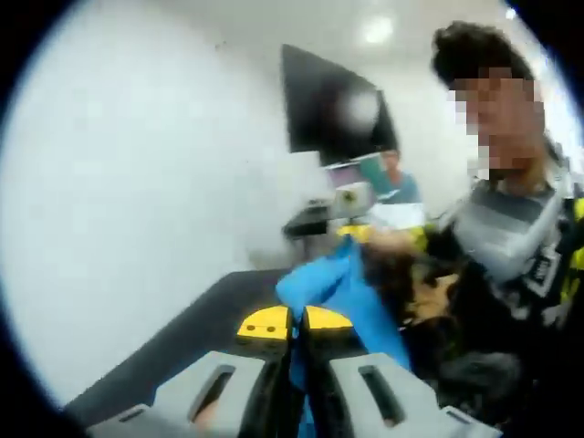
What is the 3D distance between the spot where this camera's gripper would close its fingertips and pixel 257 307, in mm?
440

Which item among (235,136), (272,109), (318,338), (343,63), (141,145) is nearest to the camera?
(318,338)

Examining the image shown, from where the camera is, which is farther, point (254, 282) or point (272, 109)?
point (272, 109)

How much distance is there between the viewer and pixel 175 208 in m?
0.61

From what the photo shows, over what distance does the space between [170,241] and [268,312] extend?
0.64m

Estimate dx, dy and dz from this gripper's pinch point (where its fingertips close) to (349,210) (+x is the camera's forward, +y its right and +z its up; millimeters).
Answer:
(247, 108, 70)

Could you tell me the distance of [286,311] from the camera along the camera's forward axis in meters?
0.10

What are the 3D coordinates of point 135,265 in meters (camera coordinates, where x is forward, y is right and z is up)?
(0.430, -0.497, -0.142)

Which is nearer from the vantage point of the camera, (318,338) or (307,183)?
(318,338)

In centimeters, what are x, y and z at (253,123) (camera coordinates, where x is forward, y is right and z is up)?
(110.2, -27.5, 61.4)

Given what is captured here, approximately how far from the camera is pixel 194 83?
0.69 metres

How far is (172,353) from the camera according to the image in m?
0.33

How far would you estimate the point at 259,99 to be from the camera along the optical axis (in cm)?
118.6

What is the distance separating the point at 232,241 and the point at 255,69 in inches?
51.77

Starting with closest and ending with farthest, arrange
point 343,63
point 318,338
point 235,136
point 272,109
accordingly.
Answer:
1. point 318,338
2. point 235,136
3. point 272,109
4. point 343,63

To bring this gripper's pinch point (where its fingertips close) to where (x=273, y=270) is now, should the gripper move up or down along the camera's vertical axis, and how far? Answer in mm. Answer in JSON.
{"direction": "down", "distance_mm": 142}

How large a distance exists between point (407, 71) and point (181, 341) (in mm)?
2720

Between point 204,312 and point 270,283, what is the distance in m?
0.25

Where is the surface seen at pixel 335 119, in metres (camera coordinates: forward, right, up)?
(0.598, 0.136, 0.351)

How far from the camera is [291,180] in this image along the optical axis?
4.753ft

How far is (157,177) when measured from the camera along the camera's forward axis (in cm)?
54.5

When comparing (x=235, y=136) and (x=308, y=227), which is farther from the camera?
(x=308, y=227)

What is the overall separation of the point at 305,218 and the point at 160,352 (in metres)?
1.29

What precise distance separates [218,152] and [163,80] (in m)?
0.47

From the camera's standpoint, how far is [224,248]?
0.82 meters

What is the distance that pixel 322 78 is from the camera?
0.51m

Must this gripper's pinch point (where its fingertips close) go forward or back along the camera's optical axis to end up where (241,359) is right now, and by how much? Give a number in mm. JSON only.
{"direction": "back", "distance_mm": 72}
